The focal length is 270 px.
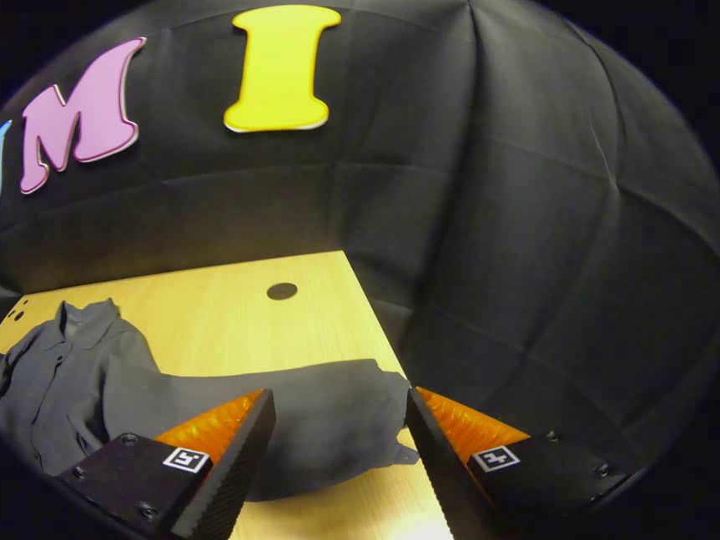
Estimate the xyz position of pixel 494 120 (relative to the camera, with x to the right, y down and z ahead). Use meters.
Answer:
(0.238, -0.292, 0.352)

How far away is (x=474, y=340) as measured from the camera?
46.2cm

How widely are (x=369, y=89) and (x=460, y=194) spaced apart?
0.912ft

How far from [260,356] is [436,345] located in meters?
0.38

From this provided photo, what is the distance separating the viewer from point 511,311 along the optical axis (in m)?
0.40

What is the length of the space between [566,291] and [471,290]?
0.587ft

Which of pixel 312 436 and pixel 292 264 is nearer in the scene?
pixel 312 436

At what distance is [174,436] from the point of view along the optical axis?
0.234ft

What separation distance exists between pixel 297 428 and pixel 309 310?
0.22m

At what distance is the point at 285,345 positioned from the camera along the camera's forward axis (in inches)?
12.95

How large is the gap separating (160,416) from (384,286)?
20.84 inches

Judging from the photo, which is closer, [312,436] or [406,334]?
[312,436]

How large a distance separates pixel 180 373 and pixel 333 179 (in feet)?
1.44

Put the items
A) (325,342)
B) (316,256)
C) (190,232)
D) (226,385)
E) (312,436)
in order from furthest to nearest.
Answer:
(316,256) → (190,232) → (325,342) → (226,385) → (312,436)

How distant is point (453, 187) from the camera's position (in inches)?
19.73

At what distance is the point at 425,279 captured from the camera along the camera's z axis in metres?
0.58

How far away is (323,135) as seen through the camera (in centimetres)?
40.4

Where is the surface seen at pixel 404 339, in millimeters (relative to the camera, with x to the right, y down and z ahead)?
(112, 194, 640)

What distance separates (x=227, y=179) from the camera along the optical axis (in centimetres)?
40.1

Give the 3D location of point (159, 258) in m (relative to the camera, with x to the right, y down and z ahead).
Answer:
(-0.425, -0.033, 0.456)

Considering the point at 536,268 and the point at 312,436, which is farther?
the point at 536,268

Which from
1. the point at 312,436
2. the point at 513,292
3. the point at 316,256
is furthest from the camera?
the point at 316,256

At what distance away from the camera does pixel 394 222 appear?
549 millimetres
